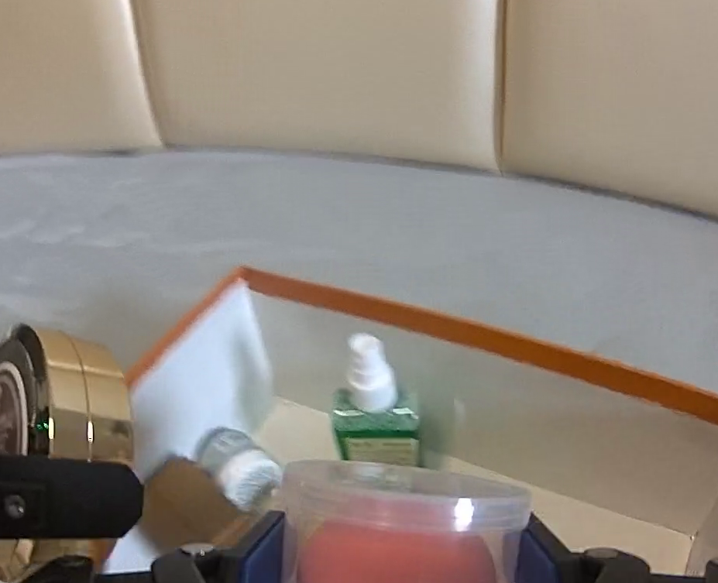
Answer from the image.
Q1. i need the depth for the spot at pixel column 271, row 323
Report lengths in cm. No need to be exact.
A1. 34 cm

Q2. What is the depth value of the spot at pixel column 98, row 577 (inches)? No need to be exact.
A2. 3 in

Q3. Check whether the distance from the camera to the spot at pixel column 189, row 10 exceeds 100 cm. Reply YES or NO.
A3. NO

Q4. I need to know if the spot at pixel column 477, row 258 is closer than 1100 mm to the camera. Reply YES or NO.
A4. YES

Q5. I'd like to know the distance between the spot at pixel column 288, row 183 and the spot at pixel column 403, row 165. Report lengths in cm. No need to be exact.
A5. 13 cm

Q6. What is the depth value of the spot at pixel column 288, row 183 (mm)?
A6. 653 mm

